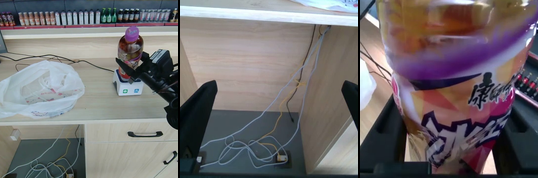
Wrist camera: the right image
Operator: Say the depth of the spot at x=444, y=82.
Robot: 62 mm
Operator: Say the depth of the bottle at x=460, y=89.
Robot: 64 mm
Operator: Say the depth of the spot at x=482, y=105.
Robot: 70 mm
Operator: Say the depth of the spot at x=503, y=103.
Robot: 74 mm
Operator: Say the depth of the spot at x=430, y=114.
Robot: 70 mm
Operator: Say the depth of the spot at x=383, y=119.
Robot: 86 mm
